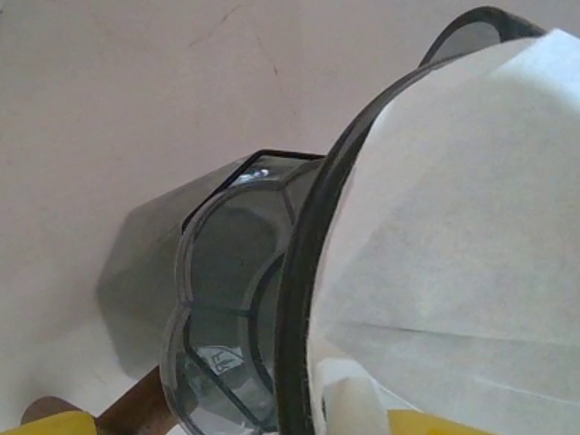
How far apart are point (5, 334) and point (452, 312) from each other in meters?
0.165

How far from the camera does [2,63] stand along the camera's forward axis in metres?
0.228

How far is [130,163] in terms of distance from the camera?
0.811ft

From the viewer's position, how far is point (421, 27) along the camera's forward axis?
0.336m

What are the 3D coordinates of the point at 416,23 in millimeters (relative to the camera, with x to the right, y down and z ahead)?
(70, -108, 335)

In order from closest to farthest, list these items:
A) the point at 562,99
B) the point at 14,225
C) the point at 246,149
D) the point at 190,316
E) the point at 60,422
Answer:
1. the point at 60,422
2. the point at 562,99
3. the point at 190,316
4. the point at 14,225
5. the point at 246,149

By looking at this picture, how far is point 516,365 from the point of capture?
0.143m

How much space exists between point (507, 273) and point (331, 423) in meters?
0.071

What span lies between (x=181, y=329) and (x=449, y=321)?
67 mm

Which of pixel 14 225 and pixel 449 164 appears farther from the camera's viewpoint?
pixel 14 225

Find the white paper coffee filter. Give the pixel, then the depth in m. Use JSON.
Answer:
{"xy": [525, 210], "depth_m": 0.132}

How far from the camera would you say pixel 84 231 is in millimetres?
234

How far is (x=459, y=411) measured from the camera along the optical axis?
14.0 centimetres

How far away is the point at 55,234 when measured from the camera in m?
0.228

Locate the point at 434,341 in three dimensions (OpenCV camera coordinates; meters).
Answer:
(0.034, 0.030, 0.144)

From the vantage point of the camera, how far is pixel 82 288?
23.0 centimetres

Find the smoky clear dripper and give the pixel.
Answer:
(233, 313)

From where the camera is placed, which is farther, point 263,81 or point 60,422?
point 263,81

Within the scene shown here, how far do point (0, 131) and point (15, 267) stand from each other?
5.5 cm
